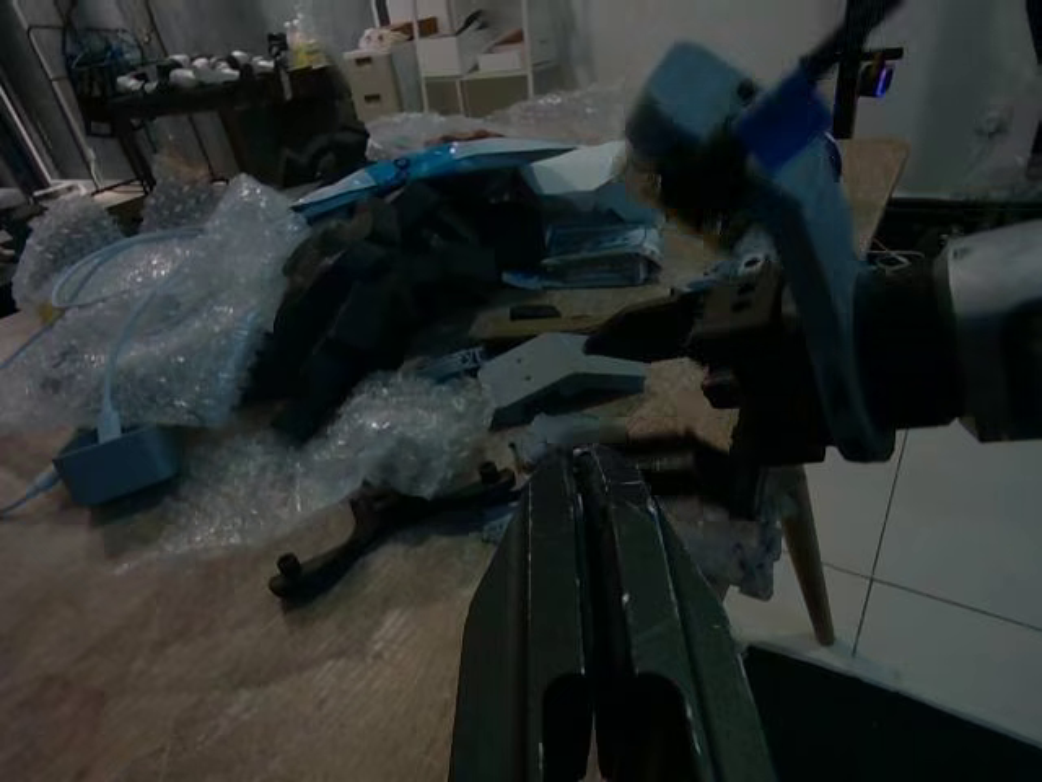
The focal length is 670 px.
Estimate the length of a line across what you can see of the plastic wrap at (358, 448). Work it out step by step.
True size ≈ 15.2 cm
Endpoints: (163, 501), (490, 413)
Size in the image = sqrt((490 - 163)^2 + (501 - 413)^2) = 339 px
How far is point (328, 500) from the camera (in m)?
0.24
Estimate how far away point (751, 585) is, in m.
0.22
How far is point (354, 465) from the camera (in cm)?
24.6
